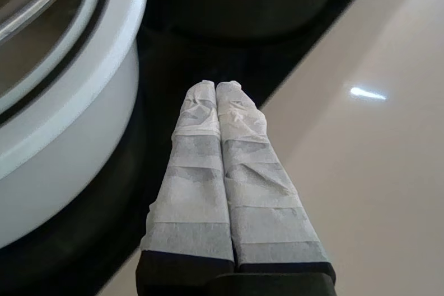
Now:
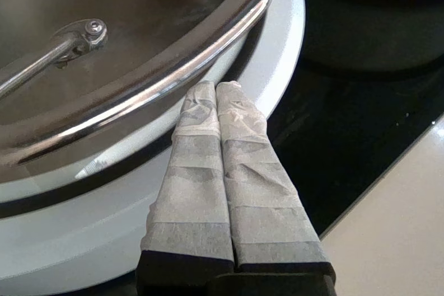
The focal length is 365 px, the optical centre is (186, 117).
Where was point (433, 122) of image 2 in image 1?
[295, 77]
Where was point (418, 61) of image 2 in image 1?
[284, 25]
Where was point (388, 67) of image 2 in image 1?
[259, 33]
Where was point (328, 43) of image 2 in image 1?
[206, 16]
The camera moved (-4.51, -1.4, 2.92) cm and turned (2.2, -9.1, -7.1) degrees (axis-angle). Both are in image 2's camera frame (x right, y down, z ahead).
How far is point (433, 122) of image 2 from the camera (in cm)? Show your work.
In image 1: (295, 77)
Lens distortion: small
Without the rotation = (295, 77) rotated by (-2.2, 9.1, 7.1) degrees = (365, 107)
Shift in x = 365 − 433 = -68 px
Pixels from centre = 365 − 186 = 179 px
Depth = (focal length × move right − pixels from centre × move ahead) ÷ shift = (365 × (-4.51) − 179 × 2.92) ÷ (-68) = (-1646.15 − 522.68) ÷ (-68) = -2168.83 ÷ (-68) = 31.9 cm
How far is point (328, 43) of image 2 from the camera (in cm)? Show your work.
In image 1: (206, 16)
Lens distortion: small
Without the rotation = (206, 16) rotated by (-2.2, 9.1, 7.1) degrees = (276, 36)
Shift in x = 276 − 328 = -52 px
Pixels from centre = 276 − 186 = 90 px
Depth = (focal length × move right − pixels from centre × move ahead) ÷ shift = (365 × (-4.51) − 90 × 2.92) ÷ (-52) = (-1646.15 − 262.8) ÷ (-52) = -1908.95 ÷ (-52) = 36.7 cm
